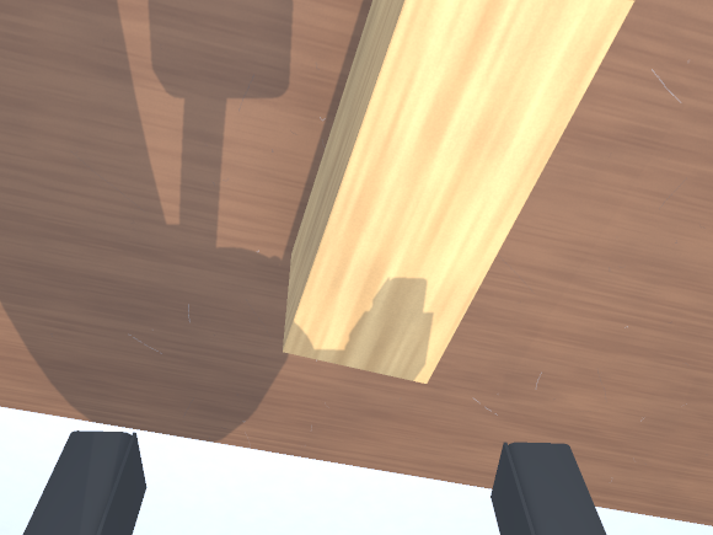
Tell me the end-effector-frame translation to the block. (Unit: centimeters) 3.4 centimetres right, then 2.9 centimetres up, then 9.2 centimetres forward
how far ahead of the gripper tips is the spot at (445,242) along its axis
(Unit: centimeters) 9.4 centimetres
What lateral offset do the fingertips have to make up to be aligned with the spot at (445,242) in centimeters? 4.0 centimetres right
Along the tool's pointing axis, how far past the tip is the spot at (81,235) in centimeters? 16.2 centimetres
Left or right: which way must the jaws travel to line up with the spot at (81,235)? left
